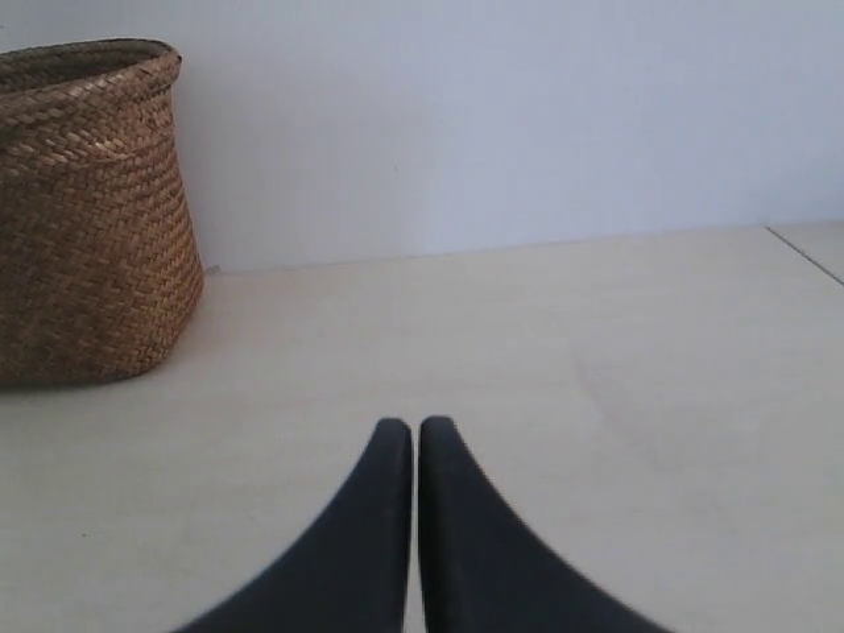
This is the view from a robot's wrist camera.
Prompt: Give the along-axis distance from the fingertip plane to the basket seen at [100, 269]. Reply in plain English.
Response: The remaining forward travel before the fingers are even with the basket seen at [100, 269] is 35.8 cm.

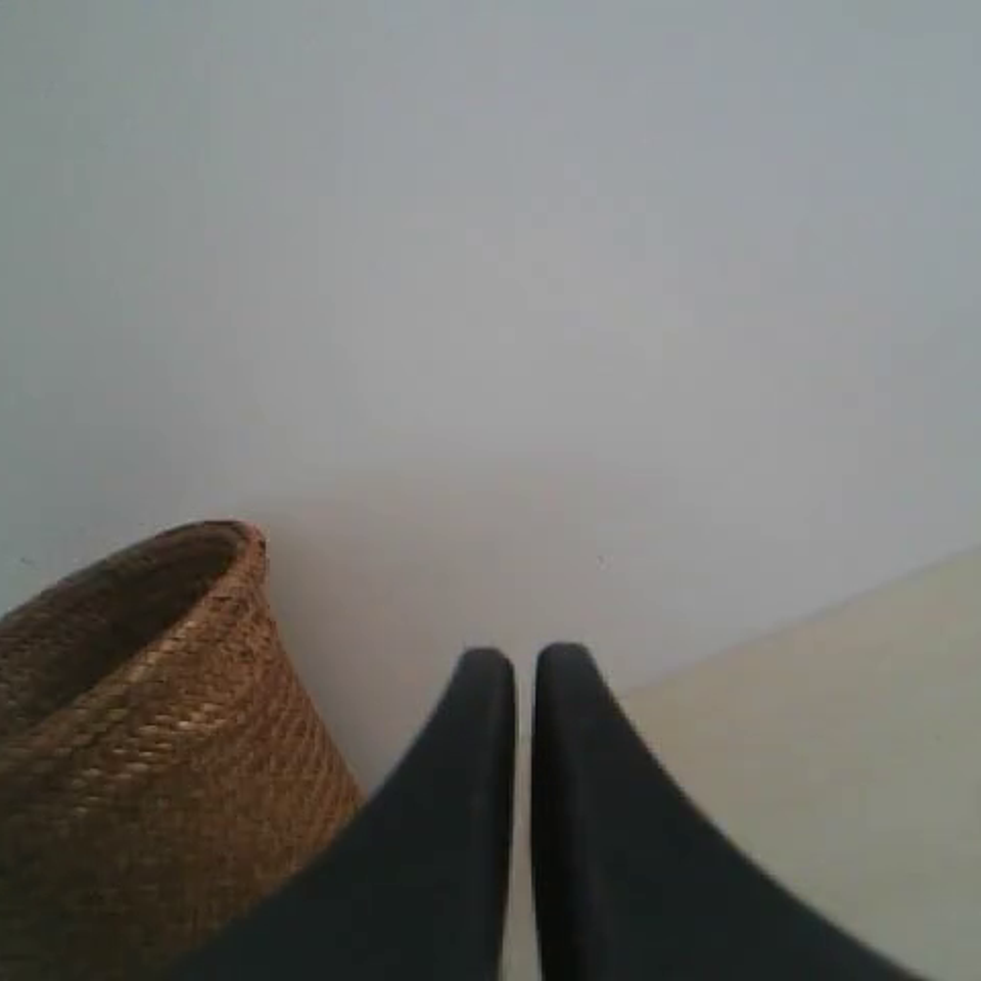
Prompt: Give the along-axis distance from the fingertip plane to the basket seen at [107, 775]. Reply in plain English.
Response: The remaining forward travel before the fingers are even with the basket seen at [107, 775] is 27.1 cm.

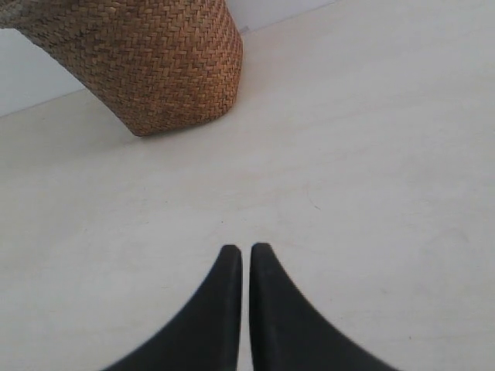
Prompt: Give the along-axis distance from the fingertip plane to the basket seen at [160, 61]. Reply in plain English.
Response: The remaining forward travel before the fingers are even with the basket seen at [160, 61] is 33.2 cm.

